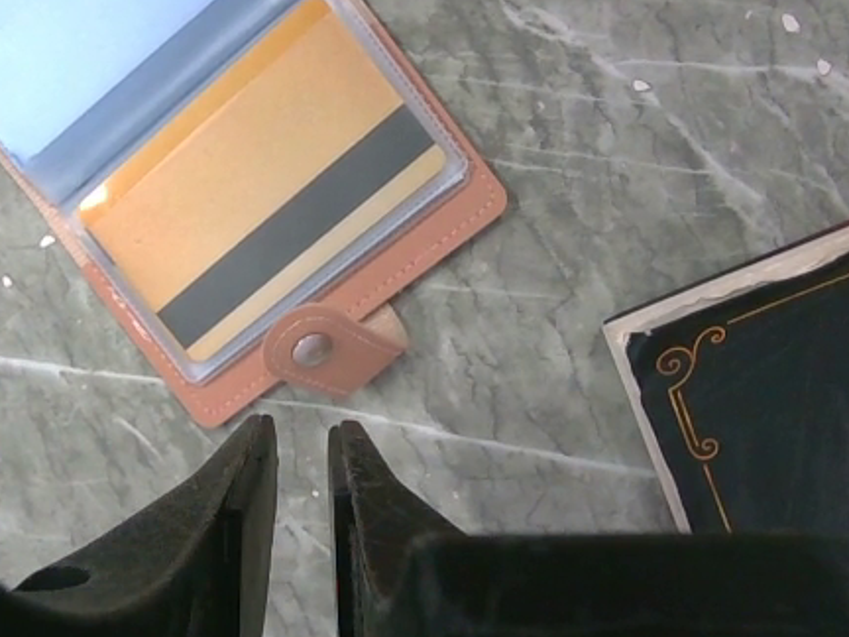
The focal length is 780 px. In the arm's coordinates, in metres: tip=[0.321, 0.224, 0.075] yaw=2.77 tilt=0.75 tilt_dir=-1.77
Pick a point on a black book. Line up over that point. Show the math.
Black book: at (785, 378)
Spot straight below the gripper: (351, 372)
Error right in the picture ≈ 0.104 m
Error up in the picture ≈ 0.003 m
Picture right, in the arm's axes = (cos(yaw), sin(yaw)) = (cos(2.77), sin(2.77)) = (-0.932, 0.363)
Picture up, in the arm's axes = (-sin(yaw), cos(yaw)) = (-0.363, -0.932)
Move = error right × picture right + error up × picture up = 0.104 × (-0.932, 0.363) + 0.003 × (-0.363, -0.932) = (-0.098, 0.035) m
New position = tip + move = (0.321, 0.224) + (-0.098, 0.035) = (0.223, 0.259) m
Length of the move = √((-0.098)² + 0.035²) = 0.104 m
Lined up before moving (within 0.02 m)? 0.104 ≥ 0.02, so no
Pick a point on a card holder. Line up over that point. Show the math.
Card holder: at (226, 138)
Spot straight below the gripper: (351, 372)
Error right in the picture ≈ -0.033 m
Error up in the picture ≈ 0.061 m
Picture right, in the arm's axes = (cos(yaw), sin(yaw)) = (cos(2.77), sin(2.77)) = (-0.932, 0.363)
Picture up, in the arm's axes = (-sin(yaw), cos(yaw)) = (-0.363, -0.932)
Move = error right × picture right + error up × picture up = -0.033 × (-0.932, 0.363) + 0.061 × (-0.363, -0.932) = (0.009, -0.069) m
New position = tip + move = (0.321, 0.224) + (0.009, -0.069) = (0.330, 0.155) m
Length of the move = √(0.009² + (-0.069)²) = 0.070 m
Lined up before moving (within 0.02 m)? 0.070 ≥ 0.02, so no
